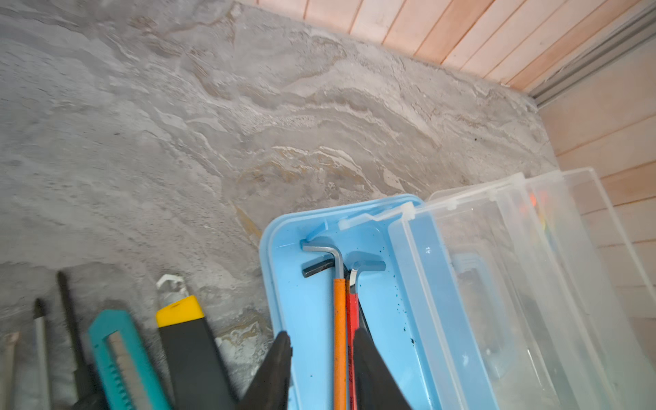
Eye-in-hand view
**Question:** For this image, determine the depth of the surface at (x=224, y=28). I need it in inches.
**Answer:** 10.9 inches.

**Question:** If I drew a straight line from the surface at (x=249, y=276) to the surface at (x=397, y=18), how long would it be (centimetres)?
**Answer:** 42.6 centimetres.

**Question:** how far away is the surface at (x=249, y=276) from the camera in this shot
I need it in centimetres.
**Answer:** 21.1 centimetres.

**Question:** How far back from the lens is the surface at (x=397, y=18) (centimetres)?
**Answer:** 37.0 centimetres.

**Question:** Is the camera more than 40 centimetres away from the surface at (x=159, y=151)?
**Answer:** No.

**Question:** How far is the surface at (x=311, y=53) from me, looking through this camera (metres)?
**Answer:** 0.313 metres.

